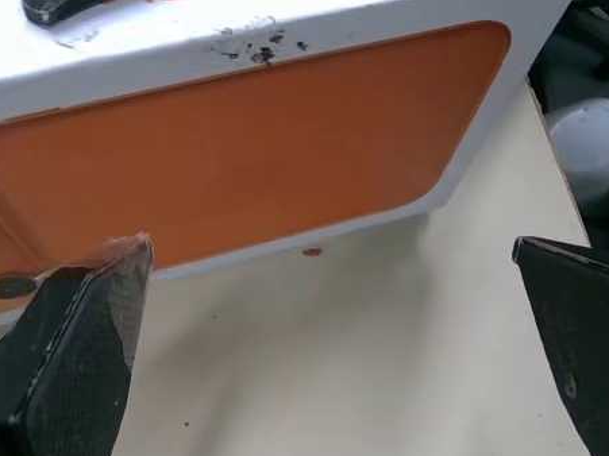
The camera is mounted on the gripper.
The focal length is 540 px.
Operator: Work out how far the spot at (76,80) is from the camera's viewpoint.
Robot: 8.9 cm, roughly.
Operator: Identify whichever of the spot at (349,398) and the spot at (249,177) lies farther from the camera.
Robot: That would be the spot at (349,398).
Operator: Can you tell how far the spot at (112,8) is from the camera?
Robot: Roughly 9.1 cm from the viewpoint.
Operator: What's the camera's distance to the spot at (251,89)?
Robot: About 10.6 cm.
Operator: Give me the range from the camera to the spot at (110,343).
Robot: I'd say 7.7 cm.
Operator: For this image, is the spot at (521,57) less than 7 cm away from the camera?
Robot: No
